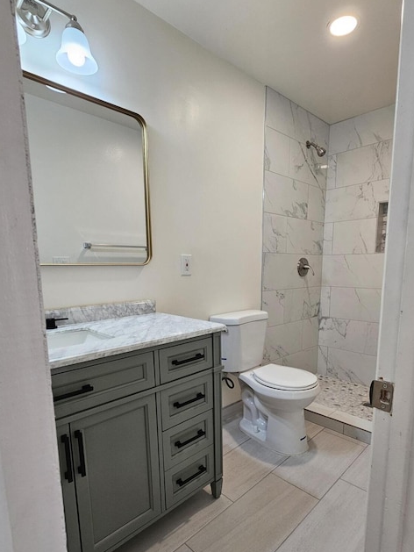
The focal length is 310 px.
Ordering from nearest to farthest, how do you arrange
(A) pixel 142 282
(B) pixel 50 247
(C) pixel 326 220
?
(B) pixel 50 247 < (A) pixel 142 282 < (C) pixel 326 220

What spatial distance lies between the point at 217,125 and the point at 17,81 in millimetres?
1928

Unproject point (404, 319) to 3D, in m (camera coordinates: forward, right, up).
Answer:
(0.55, 0.37, -0.08)

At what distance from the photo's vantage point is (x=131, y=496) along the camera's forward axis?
1.14 m

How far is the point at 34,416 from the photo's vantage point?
0.32 meters

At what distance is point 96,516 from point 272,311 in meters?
1.77

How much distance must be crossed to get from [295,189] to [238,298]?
1.08m

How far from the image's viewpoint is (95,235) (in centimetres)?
161

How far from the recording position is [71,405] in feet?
3.30

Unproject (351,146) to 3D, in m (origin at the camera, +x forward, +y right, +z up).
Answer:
(2.78, 1.27, 1.11)

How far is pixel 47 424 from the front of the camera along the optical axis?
334 mm

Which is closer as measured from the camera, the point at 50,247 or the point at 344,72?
the point at 50,247

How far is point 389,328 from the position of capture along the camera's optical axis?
0.57m

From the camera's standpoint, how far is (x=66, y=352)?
1048 millimetres

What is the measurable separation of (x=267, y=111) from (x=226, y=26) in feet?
2.14

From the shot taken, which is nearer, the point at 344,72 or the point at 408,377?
the point at 408,377

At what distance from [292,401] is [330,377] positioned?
4.60ft

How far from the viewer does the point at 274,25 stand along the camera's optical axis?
5.92 ft

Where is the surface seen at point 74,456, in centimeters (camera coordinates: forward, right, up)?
(101, -43, -60)

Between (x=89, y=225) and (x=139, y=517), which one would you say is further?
(x=89, y=225)

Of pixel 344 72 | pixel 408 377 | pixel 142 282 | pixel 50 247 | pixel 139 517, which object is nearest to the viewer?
pixel 408 377

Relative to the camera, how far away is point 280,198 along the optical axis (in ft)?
8.22

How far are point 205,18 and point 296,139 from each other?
43.5 inches
